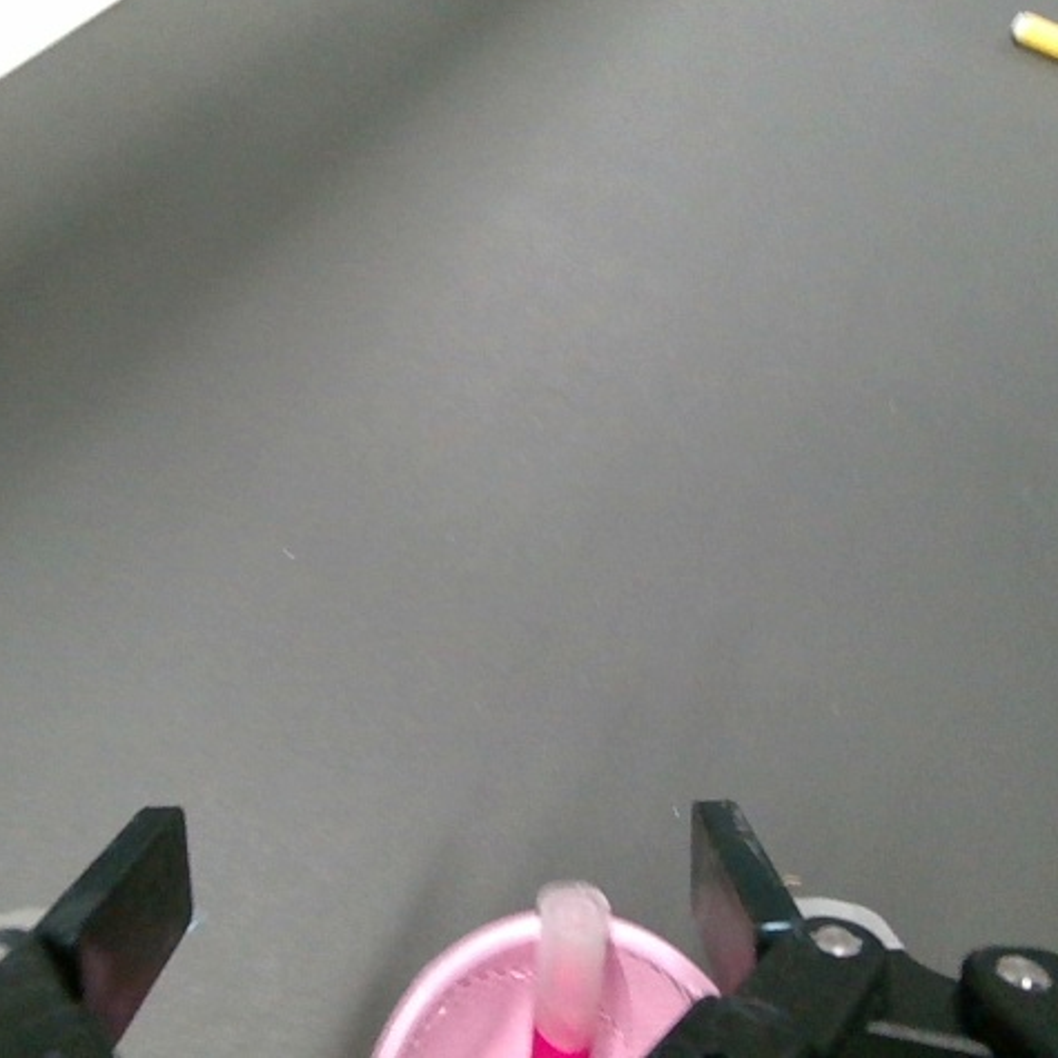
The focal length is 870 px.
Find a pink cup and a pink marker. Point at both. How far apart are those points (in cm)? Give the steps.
Pink cup: at (468, 1003), depth ≈ 26.0 cm
Pink marker: at (566, 949), depth ≈ 24.2 cm
Offset across the image ≈ 3.8 cm
Depth offset = 26.0 − 24.2 = 1.8 cm
Total distance = √(offset across the image² + depth offset²) = √(3.8² + 1.8²) = 4.2 cm
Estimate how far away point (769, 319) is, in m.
0.444
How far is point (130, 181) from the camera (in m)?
0.448
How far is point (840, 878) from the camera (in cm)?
30.2
